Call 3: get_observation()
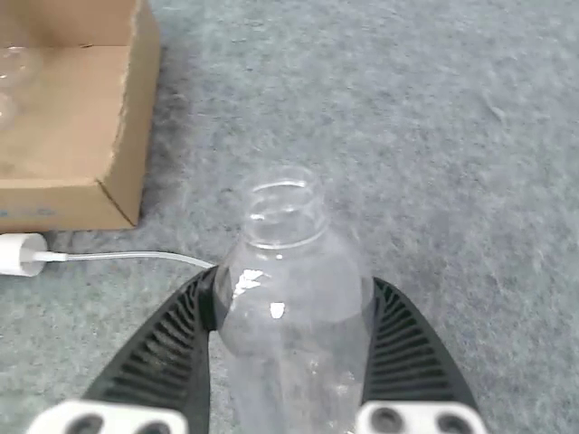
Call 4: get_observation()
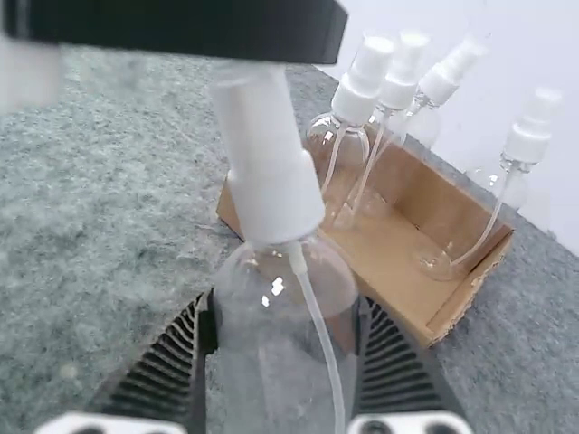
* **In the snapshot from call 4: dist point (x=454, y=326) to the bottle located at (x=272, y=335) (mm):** 210
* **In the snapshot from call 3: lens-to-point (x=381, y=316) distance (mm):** 111
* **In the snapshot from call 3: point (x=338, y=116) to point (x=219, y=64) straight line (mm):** 102
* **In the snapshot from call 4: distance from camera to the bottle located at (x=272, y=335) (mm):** 118
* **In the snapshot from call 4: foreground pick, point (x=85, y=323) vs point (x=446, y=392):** point (x=446, y=392)
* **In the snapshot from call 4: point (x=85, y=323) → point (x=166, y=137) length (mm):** 171
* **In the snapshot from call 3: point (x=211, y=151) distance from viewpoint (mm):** 273
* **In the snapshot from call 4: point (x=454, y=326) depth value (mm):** 288
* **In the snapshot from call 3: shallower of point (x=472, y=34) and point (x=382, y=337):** point (x=382, y=337)
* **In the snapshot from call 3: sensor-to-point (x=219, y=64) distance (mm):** 310
